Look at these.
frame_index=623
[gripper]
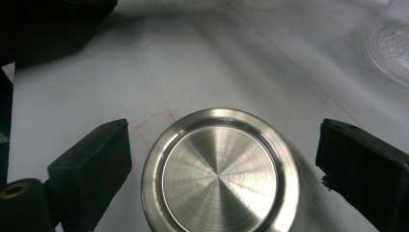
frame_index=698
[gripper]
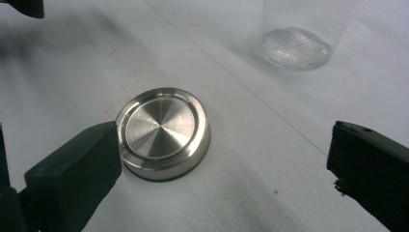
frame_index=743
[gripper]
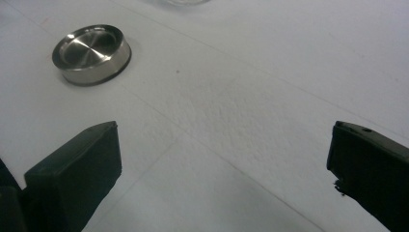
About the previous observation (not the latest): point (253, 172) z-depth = 149 mm
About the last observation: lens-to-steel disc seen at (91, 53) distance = 204 mm
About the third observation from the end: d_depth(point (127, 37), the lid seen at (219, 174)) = 90 mm
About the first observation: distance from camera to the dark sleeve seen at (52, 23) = 164 mm
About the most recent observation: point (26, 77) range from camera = 219 mm
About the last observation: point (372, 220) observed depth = 129 mm
